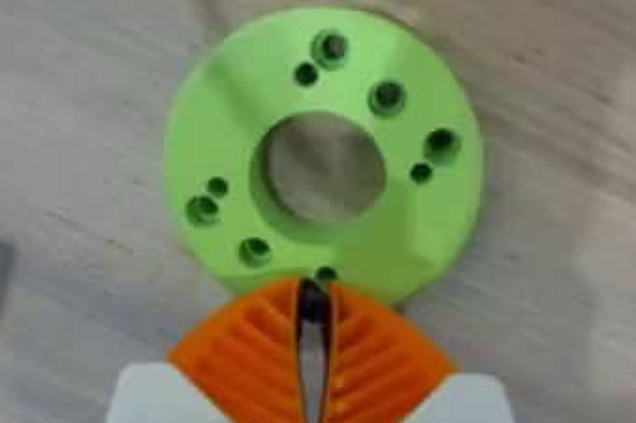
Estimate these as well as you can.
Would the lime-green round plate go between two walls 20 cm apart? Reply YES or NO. YES
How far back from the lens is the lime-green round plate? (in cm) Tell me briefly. Maybe 18.3 cm.
